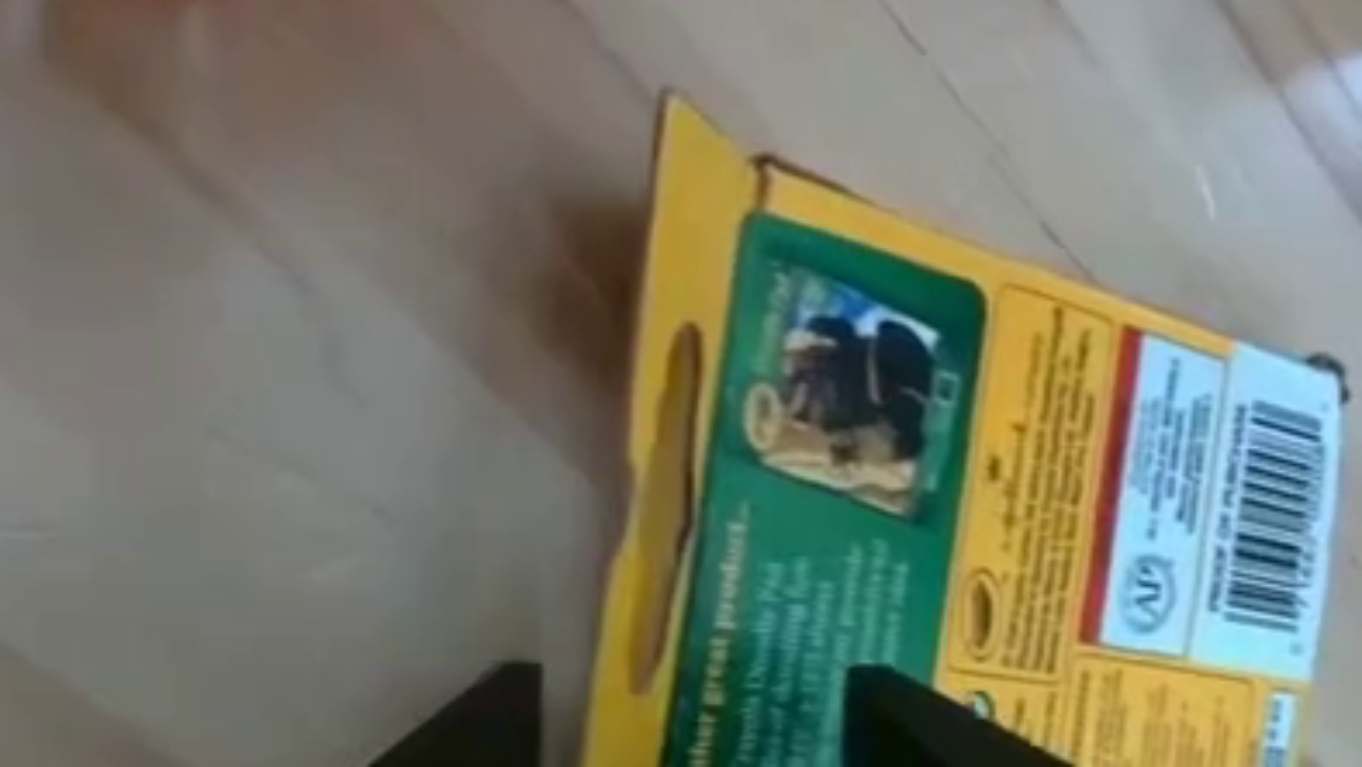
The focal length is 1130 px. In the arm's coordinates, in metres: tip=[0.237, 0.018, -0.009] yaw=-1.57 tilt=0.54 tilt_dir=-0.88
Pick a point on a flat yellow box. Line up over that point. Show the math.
Flat yellow box: pixel (969, 547)
Going straight down, the gripper lands at: (698, 712)
Gap right in the picture ≈ 0.035 m
Gap up in the picture ≈ 0.015 m
Picture right, in the arm's axes = (cos(yaw), sin(yaw)) = (cos(-1.57), sin(-1.57)) = (0.001, -1.000)
Picture up, in the arm's axes = (-sin(yaw), cos(yaw)) = (1.000, 0.001)
Move = gap right * picture right + gap up * picture up = 0.035 * (0.001, -1.000) + 0.015 * (1.000, 0.001) = (0.015, -0.035) m
Target = tip + move = (0.237, 0.018) + (0.015, -0.035) = (0.252, -0.017) m
Distance to move = sqrt(0.015^2 + (-0.035)^2) = 0.038 m
Already lined up (within 0.02 m)? 0.038 >= 0.02, so no
